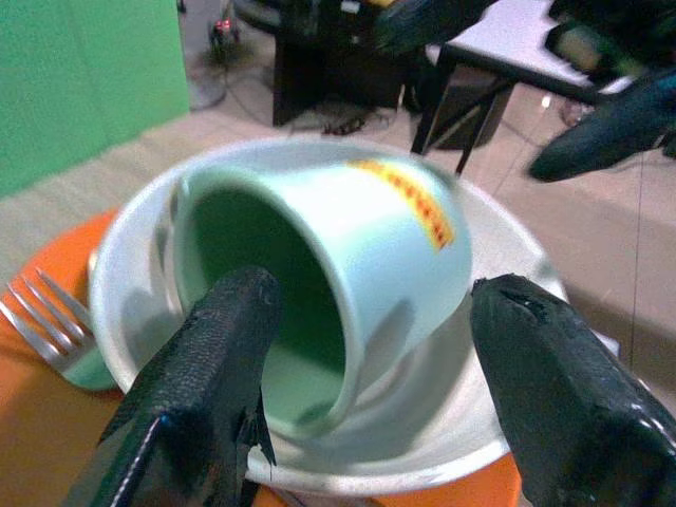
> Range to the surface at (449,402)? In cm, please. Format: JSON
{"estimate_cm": 18.3}
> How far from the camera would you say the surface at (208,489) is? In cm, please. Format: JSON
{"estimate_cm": 6.5}
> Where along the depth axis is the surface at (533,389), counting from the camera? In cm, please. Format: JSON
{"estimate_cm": 7.4}
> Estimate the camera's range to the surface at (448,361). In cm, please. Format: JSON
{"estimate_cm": 20.2}
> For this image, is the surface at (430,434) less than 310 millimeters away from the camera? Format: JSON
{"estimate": true}
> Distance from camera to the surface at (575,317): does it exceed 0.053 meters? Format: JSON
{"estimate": true}
